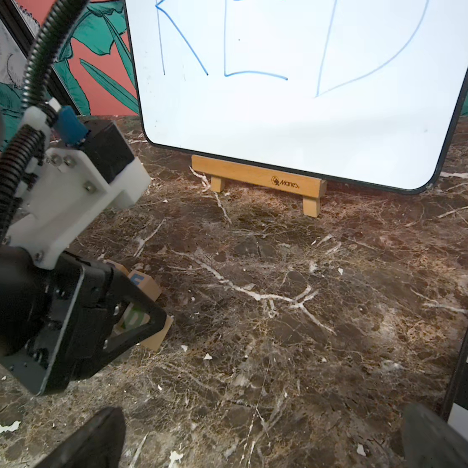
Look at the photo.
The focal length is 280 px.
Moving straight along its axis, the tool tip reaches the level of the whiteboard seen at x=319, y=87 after 11.4 in.
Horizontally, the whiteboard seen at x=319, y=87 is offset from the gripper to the right.
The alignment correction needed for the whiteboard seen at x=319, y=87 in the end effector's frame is 2.5 in to the right and 4.2 in up.
